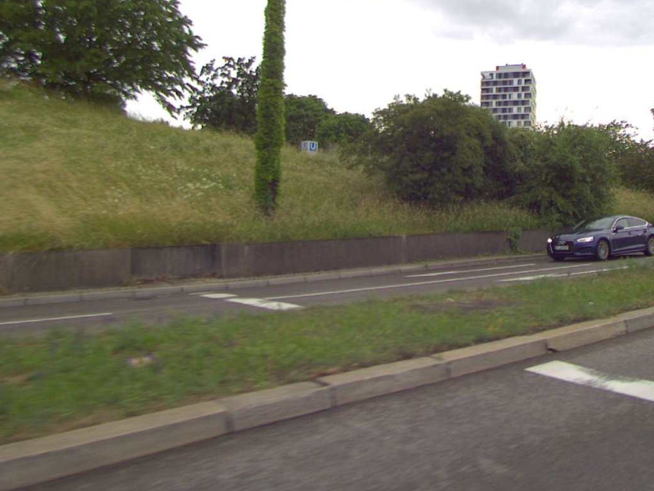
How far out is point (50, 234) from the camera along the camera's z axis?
1429cm

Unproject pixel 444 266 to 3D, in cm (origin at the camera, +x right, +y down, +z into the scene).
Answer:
(349, 60, 1843)

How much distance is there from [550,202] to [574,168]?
5.35 feet

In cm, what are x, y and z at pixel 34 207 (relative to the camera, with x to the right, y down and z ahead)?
(-692, -92, 1588)

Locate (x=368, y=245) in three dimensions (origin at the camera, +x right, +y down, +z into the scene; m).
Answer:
(1.20, -0.01, 17.87)

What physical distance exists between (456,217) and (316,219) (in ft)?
19.5

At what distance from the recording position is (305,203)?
1929 cm

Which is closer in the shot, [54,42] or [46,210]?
[46,210]

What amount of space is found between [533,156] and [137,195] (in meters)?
15.4

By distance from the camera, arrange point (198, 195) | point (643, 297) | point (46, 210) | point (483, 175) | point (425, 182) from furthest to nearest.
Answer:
point (483, 175) > point (425, 182) > point (198, 195) > point (46, 210) > point (643, 297)

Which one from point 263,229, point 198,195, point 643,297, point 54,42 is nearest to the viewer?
point 643,297

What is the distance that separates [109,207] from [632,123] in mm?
33485

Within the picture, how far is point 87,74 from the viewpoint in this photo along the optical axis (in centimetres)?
3154

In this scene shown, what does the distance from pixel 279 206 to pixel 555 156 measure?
35.6 ft

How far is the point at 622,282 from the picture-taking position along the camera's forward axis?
32.5 ft

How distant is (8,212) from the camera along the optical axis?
1550 centimetres

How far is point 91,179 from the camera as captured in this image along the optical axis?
60.7ft

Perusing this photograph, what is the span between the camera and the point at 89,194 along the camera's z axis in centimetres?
1738

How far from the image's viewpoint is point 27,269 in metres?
13.9

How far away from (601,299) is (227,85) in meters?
50.2

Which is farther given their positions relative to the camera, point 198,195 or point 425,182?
point 425,182

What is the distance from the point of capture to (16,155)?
65.7 ft
